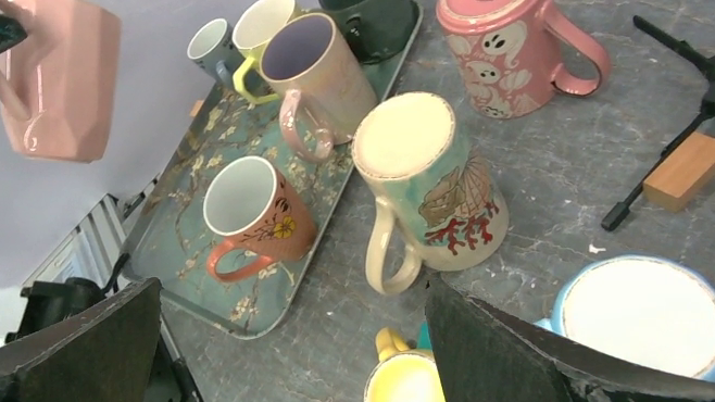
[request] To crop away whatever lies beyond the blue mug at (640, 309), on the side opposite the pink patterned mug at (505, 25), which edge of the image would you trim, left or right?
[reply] Right
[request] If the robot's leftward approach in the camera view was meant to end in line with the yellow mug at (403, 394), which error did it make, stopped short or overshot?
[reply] Overshot
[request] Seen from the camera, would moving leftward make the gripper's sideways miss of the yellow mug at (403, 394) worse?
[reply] Yes
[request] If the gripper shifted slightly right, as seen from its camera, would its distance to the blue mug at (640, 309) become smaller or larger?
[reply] Smaller
